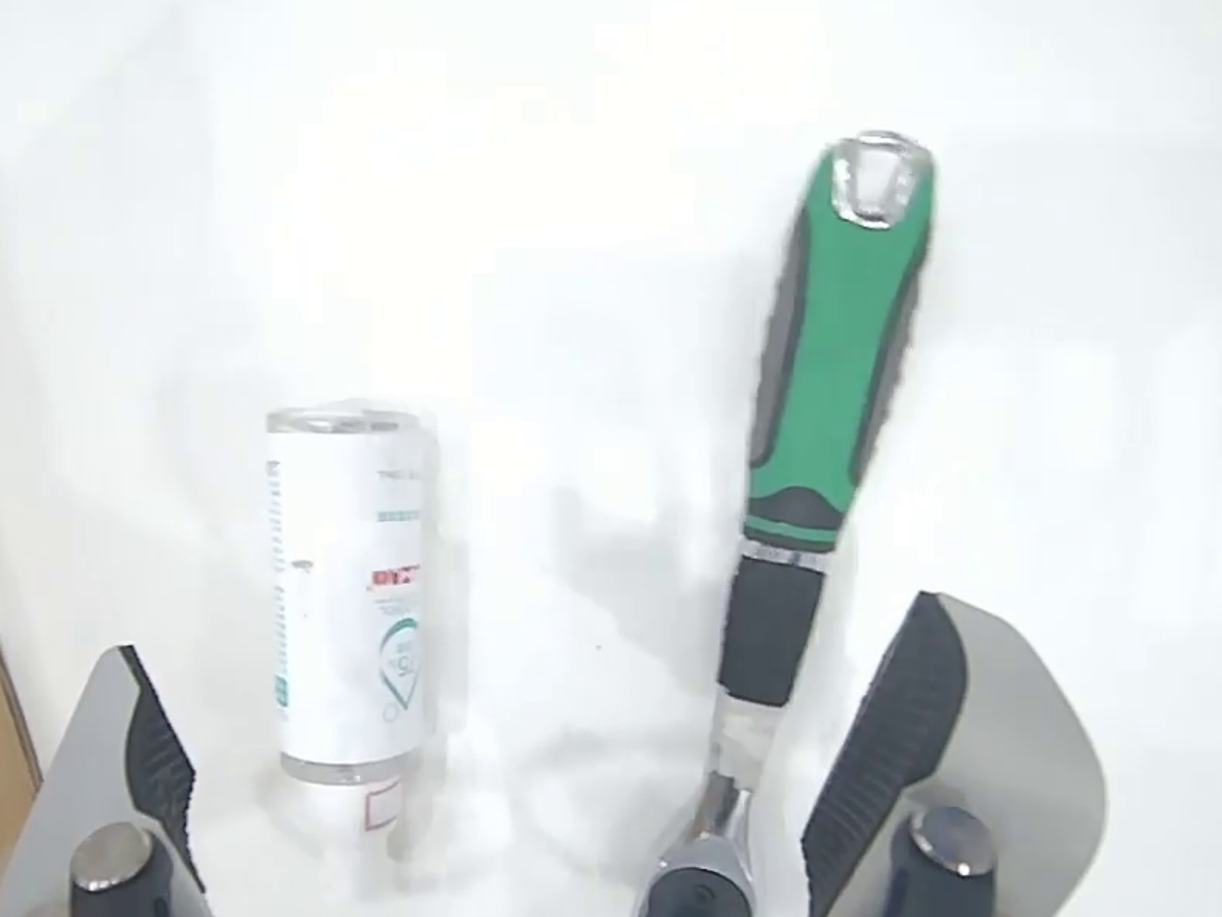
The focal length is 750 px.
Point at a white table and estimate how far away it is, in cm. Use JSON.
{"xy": [582, 140], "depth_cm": 18.1}
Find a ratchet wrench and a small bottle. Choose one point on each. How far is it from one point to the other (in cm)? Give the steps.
Ratchet wrench: at (804, 525), depth ~ 16.3 cm
Small bottle: at (352, 591), depth ~ 17.9 cm
Gap across the image ~ 10.4 cm
Depth gap = 17.9 - 16.3 = 1.6 cm
Distance = sqrt(gap across the image**2 + depth gap**2) = sqrt(10.4**2 + 1.6**2) = 10.5 cm
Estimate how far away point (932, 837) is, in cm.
7.0
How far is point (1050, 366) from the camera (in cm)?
16.0
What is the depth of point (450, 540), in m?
0.21
